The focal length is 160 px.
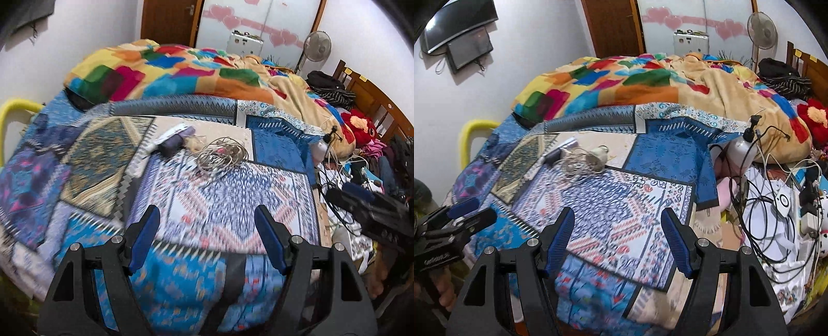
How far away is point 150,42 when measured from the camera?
28.62 inches

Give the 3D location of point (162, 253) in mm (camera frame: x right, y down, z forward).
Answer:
(-57, 111, 174)

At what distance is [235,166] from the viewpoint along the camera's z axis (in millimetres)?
280

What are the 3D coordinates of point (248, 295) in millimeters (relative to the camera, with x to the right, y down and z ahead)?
(55, 173, 156)

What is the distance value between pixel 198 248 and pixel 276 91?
59.7 centimetres

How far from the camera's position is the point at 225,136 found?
321mm

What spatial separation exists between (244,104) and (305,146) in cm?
19.4

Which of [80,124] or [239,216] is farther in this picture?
[80,124]

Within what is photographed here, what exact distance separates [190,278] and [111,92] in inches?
22.02

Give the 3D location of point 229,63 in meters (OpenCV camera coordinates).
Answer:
(0.128, -0.596, 0.772)

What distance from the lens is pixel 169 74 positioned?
461mm

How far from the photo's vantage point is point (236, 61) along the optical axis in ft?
2.727

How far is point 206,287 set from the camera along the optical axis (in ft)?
0.514

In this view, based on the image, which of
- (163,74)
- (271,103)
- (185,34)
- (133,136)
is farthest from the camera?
(185,34)

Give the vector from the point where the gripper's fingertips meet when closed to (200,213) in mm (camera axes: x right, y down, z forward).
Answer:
(-10, 32, 87)

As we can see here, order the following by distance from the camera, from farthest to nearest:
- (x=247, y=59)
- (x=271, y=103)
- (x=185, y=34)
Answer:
(x=185, y=34) → (x=247, y=59) → (x=271, y=103)

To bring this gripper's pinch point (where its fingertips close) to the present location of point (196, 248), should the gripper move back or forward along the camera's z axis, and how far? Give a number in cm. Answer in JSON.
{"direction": "forward", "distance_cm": 5.6}

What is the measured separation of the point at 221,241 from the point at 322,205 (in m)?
0.335

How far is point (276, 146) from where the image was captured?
1.107 feet

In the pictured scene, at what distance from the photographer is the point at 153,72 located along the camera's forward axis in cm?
46.9

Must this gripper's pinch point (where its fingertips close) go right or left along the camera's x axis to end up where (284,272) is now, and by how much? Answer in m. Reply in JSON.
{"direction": "right", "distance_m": 0.040}

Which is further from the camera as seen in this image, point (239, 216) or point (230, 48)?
point (230, 48)

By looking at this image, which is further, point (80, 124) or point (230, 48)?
point (230, 48)

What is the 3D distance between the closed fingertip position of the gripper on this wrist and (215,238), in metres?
0.093

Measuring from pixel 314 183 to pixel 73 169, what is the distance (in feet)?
1.699

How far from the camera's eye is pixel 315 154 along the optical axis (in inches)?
15.05

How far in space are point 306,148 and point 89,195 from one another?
0.467m
